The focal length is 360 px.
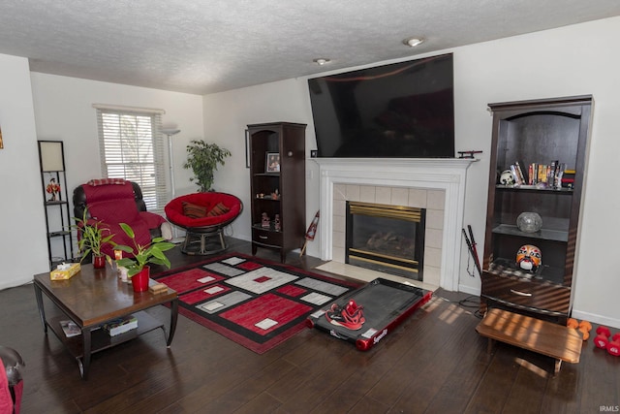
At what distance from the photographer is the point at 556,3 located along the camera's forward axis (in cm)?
241

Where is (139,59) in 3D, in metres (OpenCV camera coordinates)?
(-1.81, -1.56, 3.80)

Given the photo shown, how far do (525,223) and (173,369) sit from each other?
2.89m

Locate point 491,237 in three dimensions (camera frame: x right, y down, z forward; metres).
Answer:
(1.54, 0.25, 3.03)

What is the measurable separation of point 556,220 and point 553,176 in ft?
1.37

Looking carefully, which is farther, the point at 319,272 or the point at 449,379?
the point at 319,272

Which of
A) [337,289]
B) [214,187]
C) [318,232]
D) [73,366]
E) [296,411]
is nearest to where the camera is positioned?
[296,411]

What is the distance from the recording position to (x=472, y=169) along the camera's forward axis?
11.5ft

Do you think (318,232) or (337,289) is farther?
(318,232)

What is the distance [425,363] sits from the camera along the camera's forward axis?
2441 millimetres

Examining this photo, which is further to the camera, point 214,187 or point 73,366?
point 214,187

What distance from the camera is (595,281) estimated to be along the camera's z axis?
2977mm

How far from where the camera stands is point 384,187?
4160 mm

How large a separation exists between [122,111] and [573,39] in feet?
17.7

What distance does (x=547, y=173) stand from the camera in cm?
289

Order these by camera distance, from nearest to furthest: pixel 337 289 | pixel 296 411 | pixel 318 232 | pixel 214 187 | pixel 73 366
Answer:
pixel 296 411
pixel 73 366
pixel 337 289
pixel 318 232
pixel 214 187

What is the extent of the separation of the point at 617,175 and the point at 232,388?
3225 mm

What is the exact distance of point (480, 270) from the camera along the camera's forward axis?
3.47 metres

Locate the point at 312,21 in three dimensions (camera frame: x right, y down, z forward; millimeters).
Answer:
(18, -1413, 2732)

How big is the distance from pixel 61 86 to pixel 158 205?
6.86ft

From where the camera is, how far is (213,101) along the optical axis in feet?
19.8

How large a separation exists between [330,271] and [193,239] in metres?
2.52

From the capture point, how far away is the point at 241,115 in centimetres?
561
